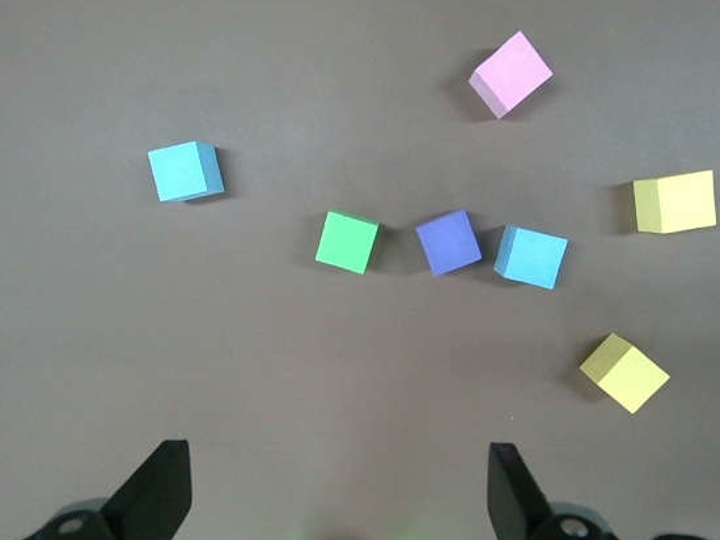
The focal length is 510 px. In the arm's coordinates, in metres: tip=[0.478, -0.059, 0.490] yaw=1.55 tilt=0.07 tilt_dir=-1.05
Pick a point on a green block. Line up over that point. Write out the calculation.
Green block: pixel (347, 238)
Going straight down, the gripper lands at: (384, 280)
Offset right in the picture ≈ -0.040 m
Offset up in the picture ≈ 0.058 m
Picture right, in the arm's axes = (cos(yaw), sin(yaw)) = (cos(1.55), sin(1.55)) = (0.021, 1.000)
Picture up, in the arm's axes = (-sin(yaw), cos(yaw)) = (-1.000, 0.021)
Move = offset right * picture right + offset up * picture up = -0.040 * (0.021, 1.000) + 0.058 * (-1.000, 0.021) = (-0.059, -0.039) m
New position = tip + move = (0.478, -0.059) + (-0.059, -0.039) = (0.419, -0.098) m
Length of the move = sqrt((-0.059)^2 + (-0.039)^2) = 0.071 m
Already lined up (within 0.02 m)? 0.071 >= 0.02, so no
